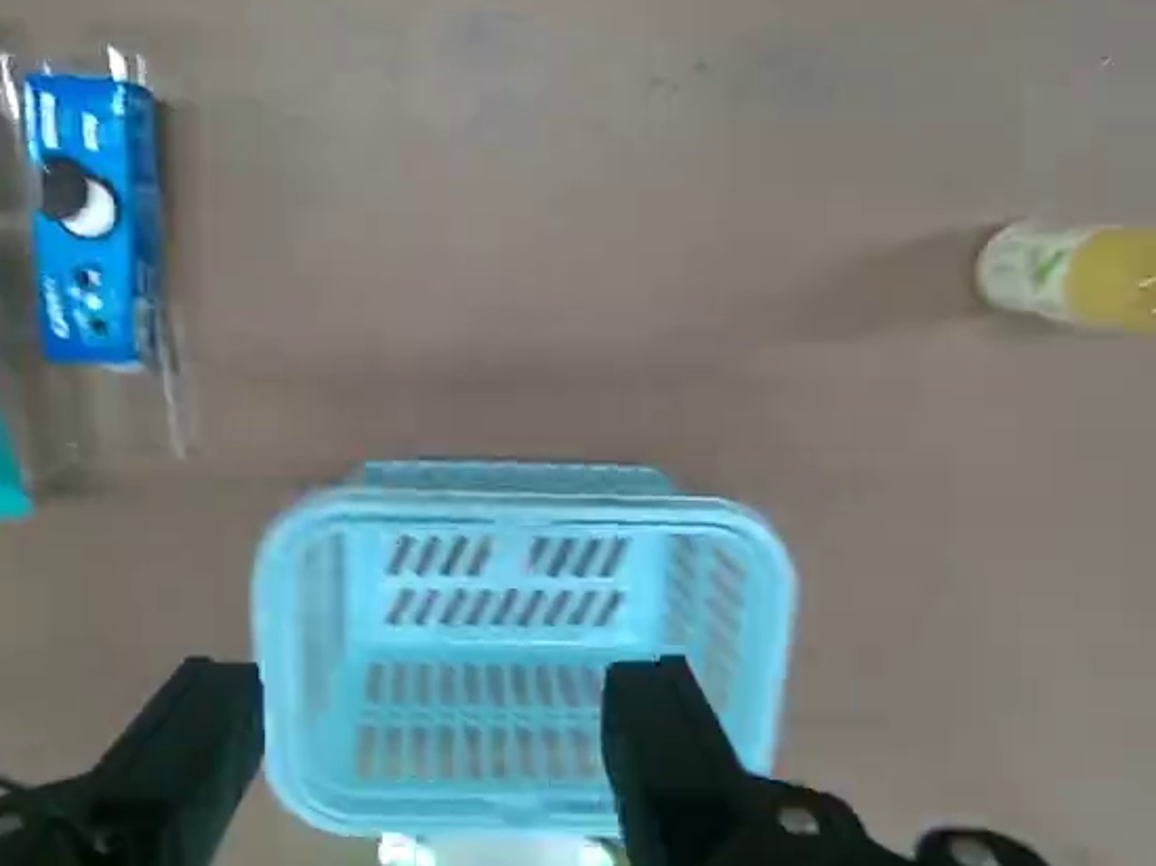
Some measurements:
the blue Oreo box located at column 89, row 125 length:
0.175m
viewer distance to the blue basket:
0.678m
